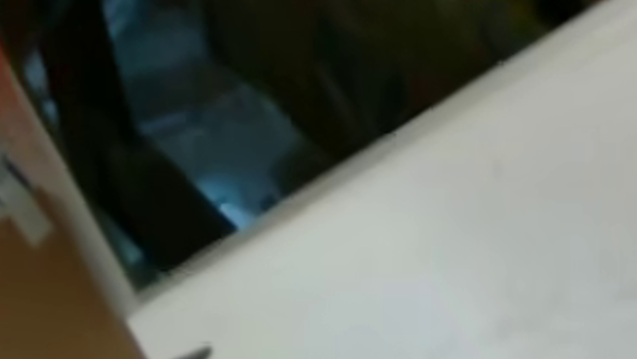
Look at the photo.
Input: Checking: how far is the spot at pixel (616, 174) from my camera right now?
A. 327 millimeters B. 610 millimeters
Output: B
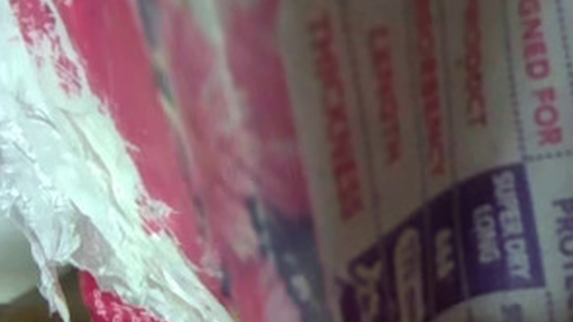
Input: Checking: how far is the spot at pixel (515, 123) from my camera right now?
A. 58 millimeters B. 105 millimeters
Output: A
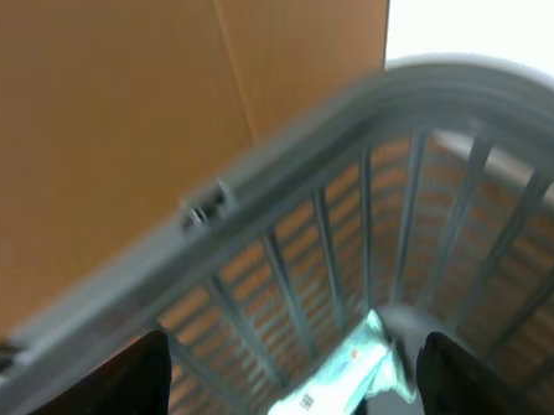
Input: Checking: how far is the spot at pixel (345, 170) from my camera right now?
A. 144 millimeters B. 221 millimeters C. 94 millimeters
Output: B
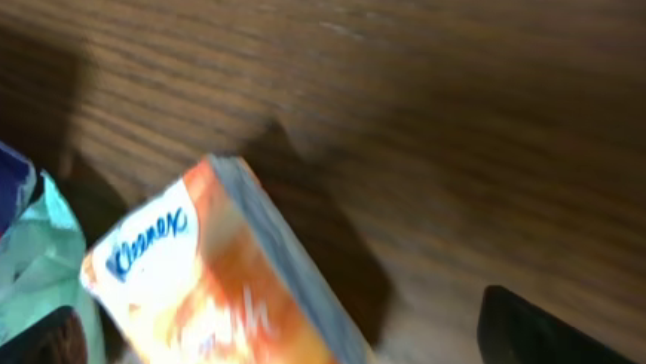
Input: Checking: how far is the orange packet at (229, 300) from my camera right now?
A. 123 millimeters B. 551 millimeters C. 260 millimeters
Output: A
